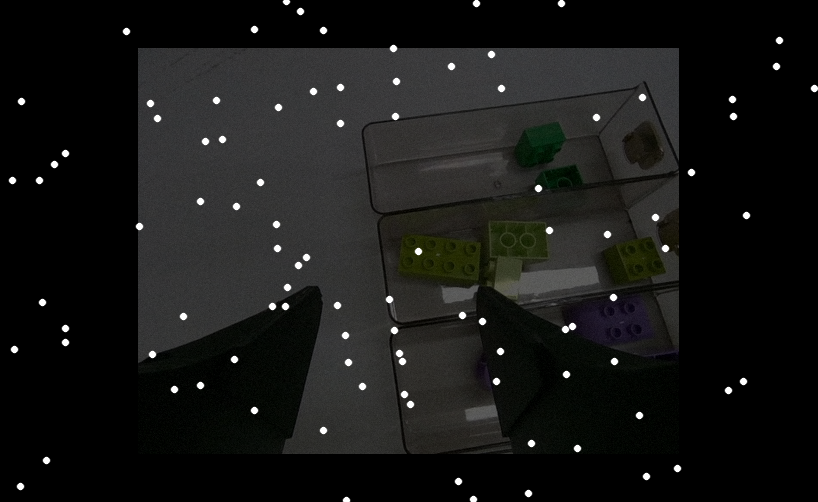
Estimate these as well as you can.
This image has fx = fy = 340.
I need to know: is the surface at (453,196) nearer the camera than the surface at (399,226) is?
No.
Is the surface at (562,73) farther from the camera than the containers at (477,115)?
Yes.
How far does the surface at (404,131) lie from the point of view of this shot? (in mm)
About 279 millimetres.
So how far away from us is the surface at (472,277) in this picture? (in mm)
About 262 millimetres.
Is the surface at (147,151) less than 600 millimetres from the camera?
Yes.
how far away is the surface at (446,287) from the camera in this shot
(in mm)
About 281 millimetres.
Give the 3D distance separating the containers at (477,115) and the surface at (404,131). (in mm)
About 59 millimetres.
